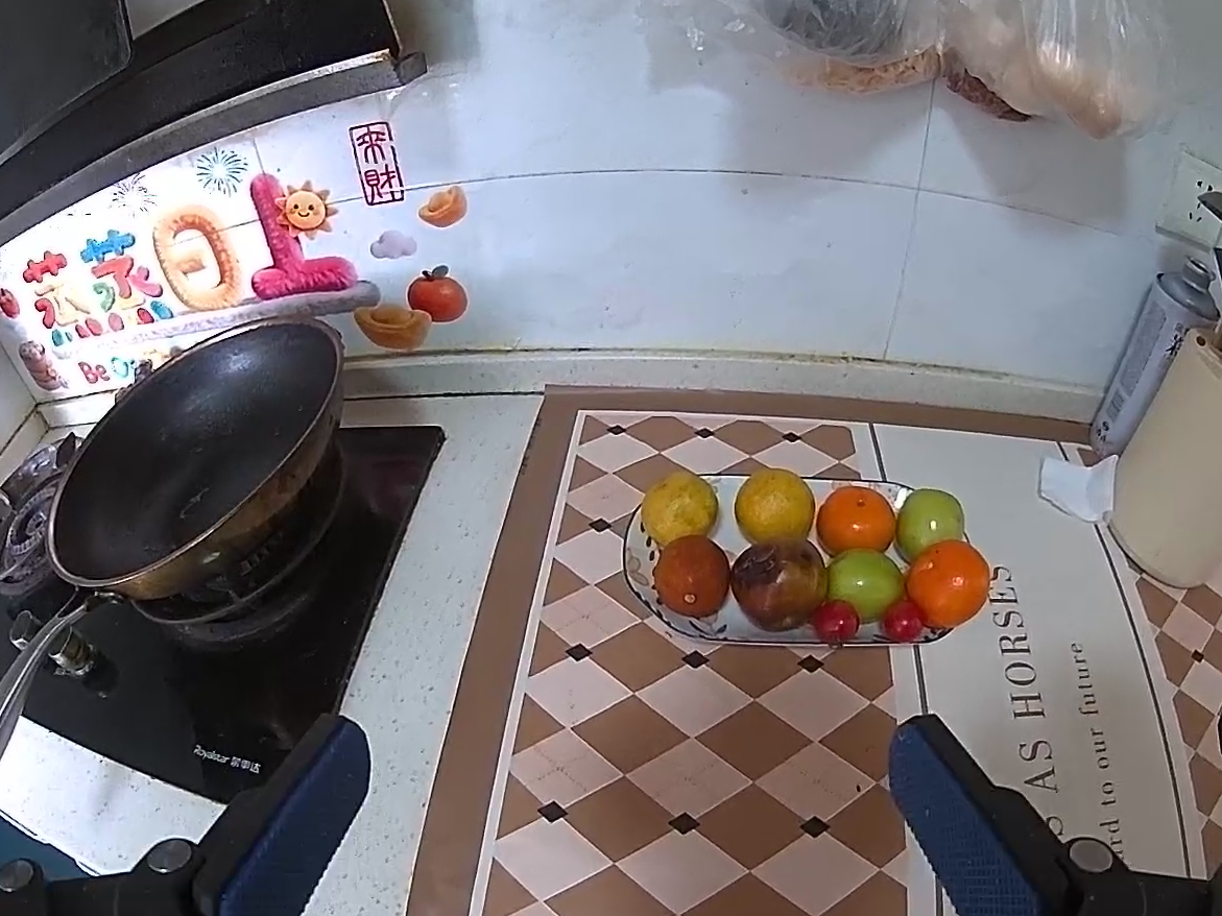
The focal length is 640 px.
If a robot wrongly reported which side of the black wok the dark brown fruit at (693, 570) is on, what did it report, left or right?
left
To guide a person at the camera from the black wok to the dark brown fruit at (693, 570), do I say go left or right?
right
